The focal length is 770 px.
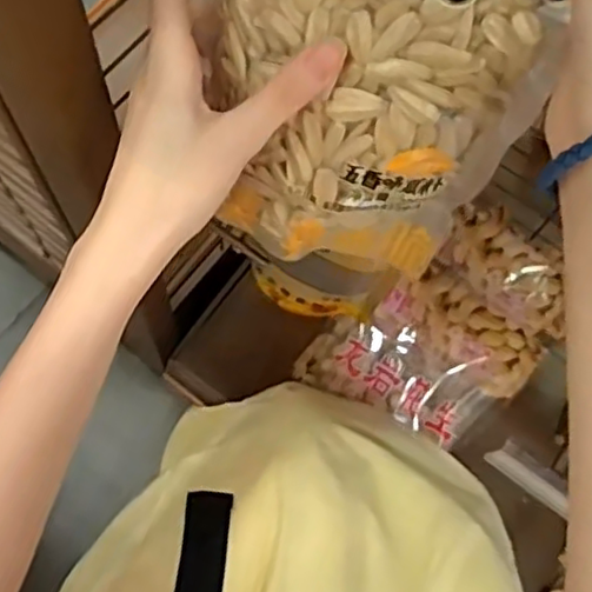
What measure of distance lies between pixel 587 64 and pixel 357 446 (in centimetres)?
39.1

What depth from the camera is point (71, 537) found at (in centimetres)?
85.7

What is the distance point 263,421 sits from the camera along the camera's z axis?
0.587 m

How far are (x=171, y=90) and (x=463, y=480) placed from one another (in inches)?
16.10

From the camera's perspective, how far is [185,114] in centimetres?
30.5

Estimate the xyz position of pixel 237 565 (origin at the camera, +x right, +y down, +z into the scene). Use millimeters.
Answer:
(-40, 173, 530)

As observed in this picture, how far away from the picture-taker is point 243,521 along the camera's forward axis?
53.8 centimetres

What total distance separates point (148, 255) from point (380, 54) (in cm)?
12.4

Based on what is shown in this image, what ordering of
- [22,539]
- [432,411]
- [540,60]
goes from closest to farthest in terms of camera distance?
[540,60] → [22,539] → [432,411]

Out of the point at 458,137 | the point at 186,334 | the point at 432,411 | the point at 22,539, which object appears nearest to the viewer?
the point at 458,137

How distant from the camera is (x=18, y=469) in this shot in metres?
0.326

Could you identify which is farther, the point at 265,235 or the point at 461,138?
the point at 265,235

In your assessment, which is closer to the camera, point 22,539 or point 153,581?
point 22,539

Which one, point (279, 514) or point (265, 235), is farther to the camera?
point (279, 514)

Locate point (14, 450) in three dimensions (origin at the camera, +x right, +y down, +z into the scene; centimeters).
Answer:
(-11.6, 6.3, 32.2)

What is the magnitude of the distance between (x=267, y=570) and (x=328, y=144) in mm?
317

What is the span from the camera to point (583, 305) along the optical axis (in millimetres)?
271

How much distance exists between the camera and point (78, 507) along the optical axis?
33.87 inches

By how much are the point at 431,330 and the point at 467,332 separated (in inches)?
1.24

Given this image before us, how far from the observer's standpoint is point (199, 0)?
335 mm

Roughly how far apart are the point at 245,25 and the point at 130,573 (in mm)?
390

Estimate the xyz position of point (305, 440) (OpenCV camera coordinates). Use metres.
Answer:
(0.005, 0.098, 0.556)

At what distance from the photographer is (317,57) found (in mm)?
289
